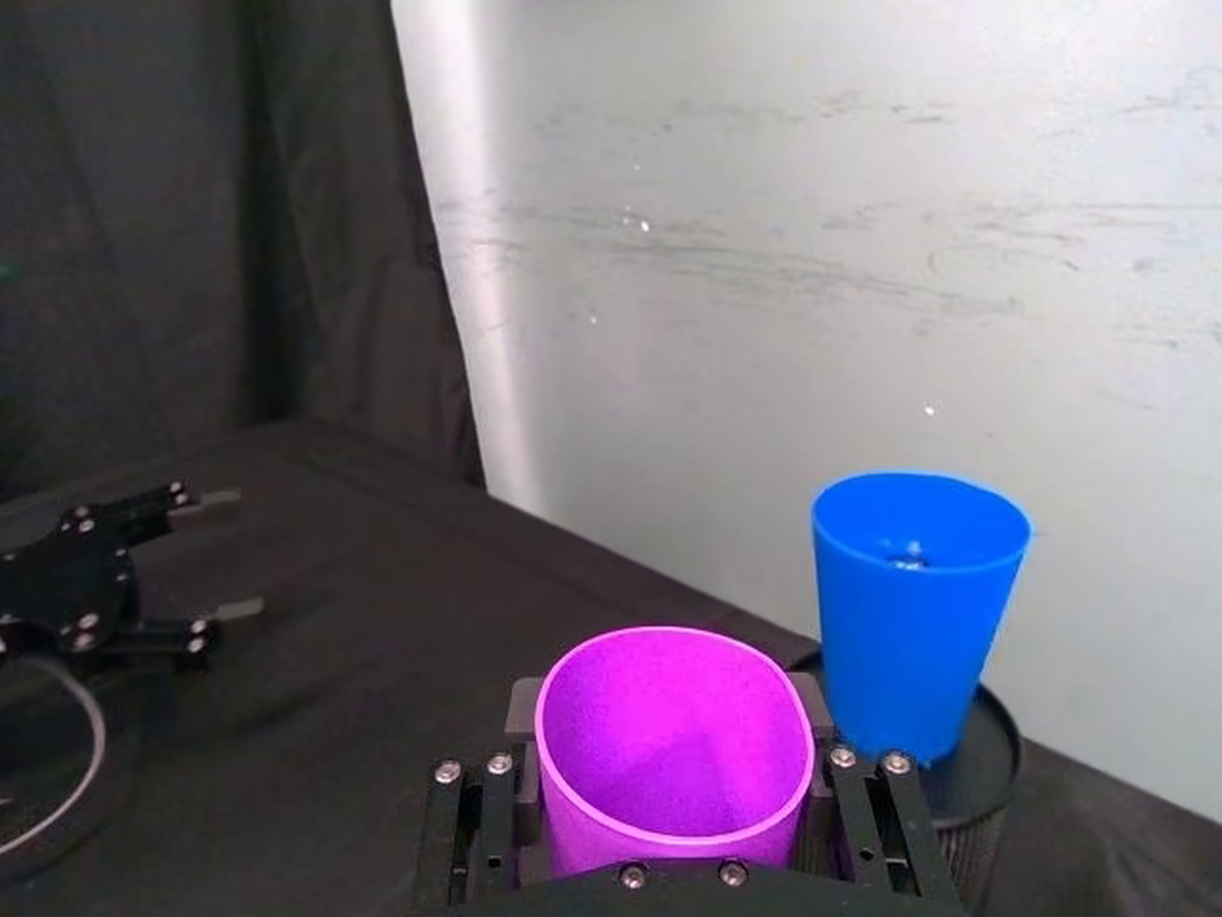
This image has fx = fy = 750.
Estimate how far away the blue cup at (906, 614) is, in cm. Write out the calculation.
Actual size ≈ 5.2 cm
Edge pixels: (818, 582), (990, 644)
Size in the image = sqrt((990 - 818)^2 + (644 - 582)^2) = 183 px
Distance from the camera = focal length * actual size / size in the image = 750 * 5.2 / 183 = 21.3 cm
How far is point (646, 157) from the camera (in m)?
0.763
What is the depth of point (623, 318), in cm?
86.1
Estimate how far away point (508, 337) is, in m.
1.015
